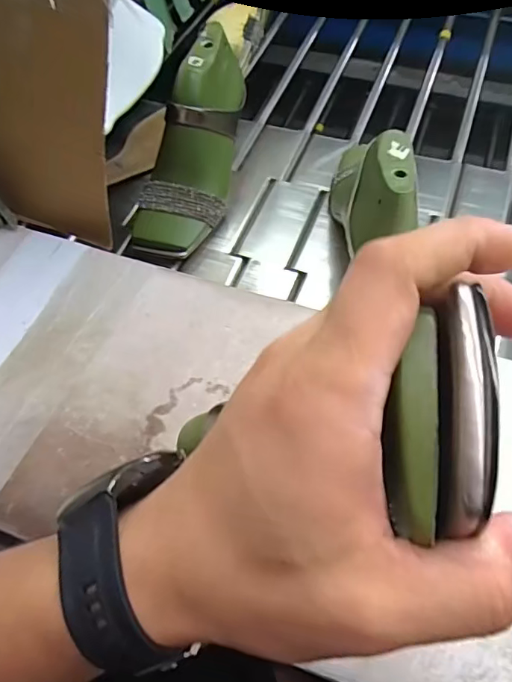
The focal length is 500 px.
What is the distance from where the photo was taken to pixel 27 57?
37.5cm

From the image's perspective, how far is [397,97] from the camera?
0.976 metres

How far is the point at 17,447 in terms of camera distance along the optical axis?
372 mm

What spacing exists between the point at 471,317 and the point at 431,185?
1.657 feet

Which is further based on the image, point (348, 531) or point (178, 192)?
point (178, 192)

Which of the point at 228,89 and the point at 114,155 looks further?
the point at 114,155

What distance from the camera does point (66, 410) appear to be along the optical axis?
0.386 metres

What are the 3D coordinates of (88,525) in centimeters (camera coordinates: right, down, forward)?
(-5.6, 6.2, 16.6)

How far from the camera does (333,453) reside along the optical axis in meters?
0.126

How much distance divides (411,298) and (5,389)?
36.2 cm

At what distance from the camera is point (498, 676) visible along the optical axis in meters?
0.292

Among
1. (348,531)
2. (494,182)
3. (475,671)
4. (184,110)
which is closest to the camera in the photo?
(348,531)

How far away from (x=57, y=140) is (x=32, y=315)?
0.149 metres

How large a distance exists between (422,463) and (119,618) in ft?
0.334

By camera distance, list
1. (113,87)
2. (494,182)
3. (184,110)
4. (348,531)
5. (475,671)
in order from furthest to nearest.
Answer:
(494,182) > (184,110) > (113,87) > (475,671) > (348,531)

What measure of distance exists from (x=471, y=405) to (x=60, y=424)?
32.9cm

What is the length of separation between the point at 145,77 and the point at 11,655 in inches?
18.44

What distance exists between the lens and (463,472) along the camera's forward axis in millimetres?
124

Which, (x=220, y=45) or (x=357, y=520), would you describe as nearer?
(x=357, y=520)

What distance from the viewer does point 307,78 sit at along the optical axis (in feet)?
3.343

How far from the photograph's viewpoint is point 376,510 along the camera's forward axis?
0.133m

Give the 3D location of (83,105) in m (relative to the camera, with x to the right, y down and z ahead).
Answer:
(-0.135, -0.185, 0.391)

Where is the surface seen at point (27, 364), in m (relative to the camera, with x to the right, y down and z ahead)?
(-0.187, 0.019, 0.408)
